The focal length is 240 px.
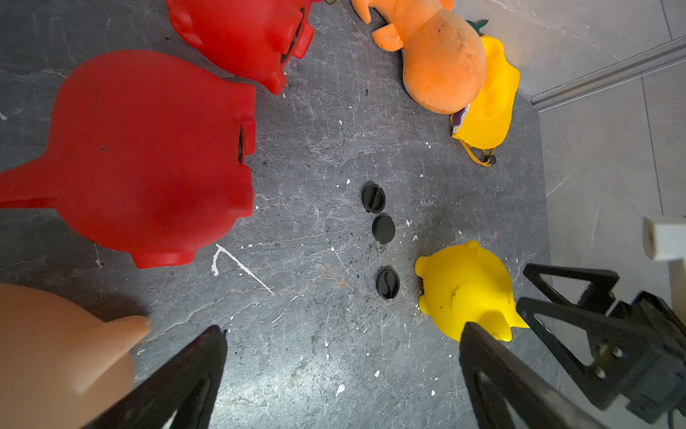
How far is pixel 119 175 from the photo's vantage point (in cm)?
11.1

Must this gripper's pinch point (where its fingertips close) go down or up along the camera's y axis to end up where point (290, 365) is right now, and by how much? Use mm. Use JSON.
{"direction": "down", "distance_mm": 97}

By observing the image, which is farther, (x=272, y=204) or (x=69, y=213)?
(x=272, y=204)

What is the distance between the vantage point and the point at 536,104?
25.67 inches

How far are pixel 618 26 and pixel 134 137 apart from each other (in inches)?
30.09

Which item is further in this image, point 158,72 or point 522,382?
point 158,72

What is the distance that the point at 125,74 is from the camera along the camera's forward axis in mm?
115

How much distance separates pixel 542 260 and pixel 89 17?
0.82 metres

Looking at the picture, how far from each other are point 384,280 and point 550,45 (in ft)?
1.91

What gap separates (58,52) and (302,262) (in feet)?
0.78

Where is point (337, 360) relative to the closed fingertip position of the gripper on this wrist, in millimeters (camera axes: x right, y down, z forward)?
(-5, 109, 168)

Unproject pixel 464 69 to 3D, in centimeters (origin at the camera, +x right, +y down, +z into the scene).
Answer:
(15.4, -15.9, 30.2)

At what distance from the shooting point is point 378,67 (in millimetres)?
339

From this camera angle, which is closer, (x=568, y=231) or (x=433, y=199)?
(x=433, y=199)

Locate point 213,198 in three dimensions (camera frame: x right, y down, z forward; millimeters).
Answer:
(-71, -4, 133)

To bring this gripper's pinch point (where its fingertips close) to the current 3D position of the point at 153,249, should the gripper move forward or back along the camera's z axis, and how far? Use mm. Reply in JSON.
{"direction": "forward", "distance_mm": 34}

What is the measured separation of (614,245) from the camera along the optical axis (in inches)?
21.29

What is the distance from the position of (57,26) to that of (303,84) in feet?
0.62

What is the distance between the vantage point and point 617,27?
1.486 ft

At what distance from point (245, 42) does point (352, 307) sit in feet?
0.85

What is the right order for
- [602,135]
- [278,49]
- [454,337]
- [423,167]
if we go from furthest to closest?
[602,135] > [423,167] > [454,337] > [278,49]

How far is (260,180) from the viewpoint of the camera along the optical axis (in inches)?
9.33

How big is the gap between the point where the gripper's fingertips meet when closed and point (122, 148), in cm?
12.8

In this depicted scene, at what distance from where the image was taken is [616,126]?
55.2 centimetres

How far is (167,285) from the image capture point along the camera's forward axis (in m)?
0.19

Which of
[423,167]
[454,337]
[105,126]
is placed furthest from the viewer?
[423,167]

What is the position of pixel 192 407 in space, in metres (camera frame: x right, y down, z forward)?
(-0.050, 0.063, 0.080)
